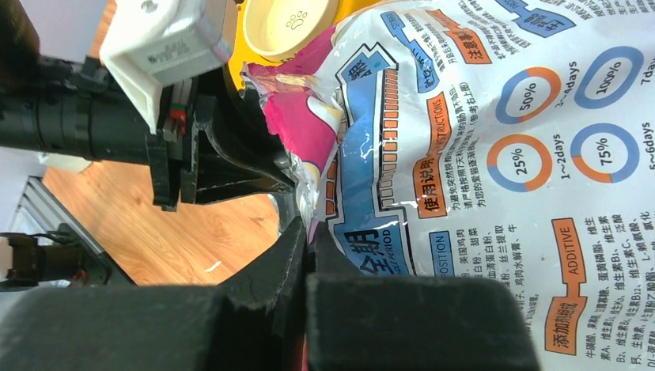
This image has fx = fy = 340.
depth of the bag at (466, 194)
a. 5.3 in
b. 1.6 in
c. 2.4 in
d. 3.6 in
a.
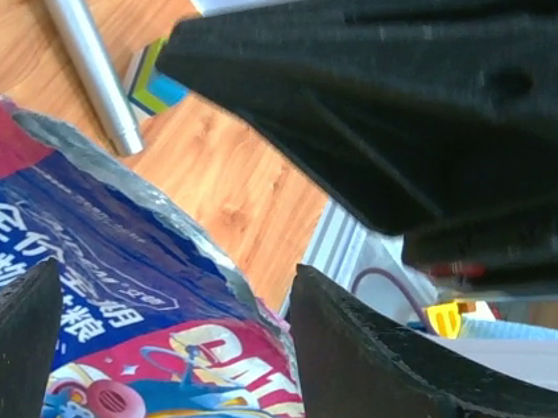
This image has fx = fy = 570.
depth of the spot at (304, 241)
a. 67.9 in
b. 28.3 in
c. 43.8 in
b.
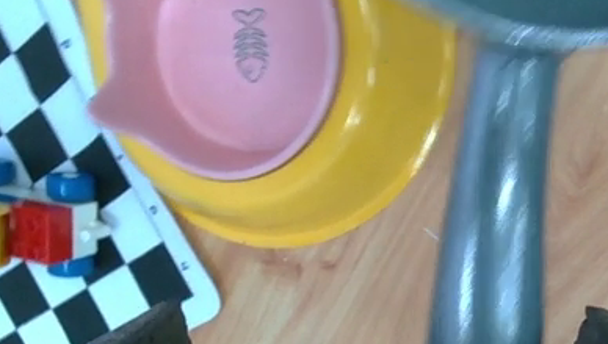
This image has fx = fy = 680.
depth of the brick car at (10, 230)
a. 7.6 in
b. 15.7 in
b.
